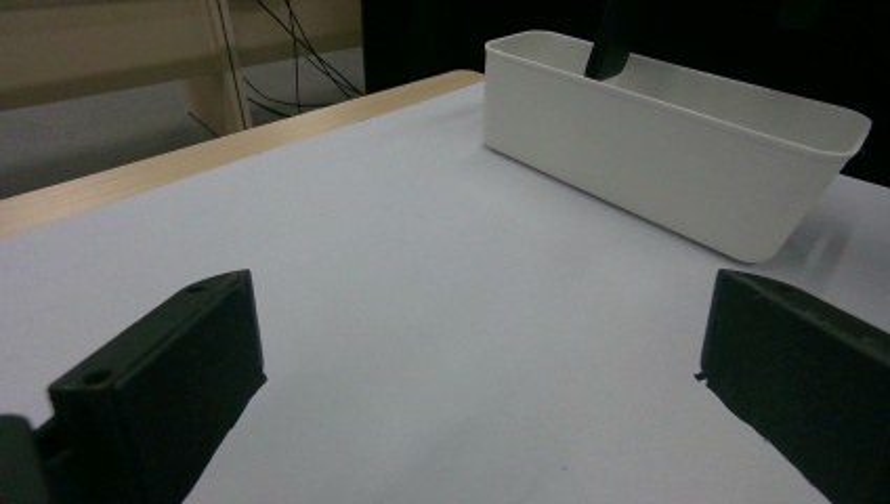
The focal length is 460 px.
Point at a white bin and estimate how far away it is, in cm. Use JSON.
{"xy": [712, 152], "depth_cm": 30.7}
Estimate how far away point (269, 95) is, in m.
2.03
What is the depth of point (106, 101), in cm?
203.8
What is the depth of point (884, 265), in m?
0.35
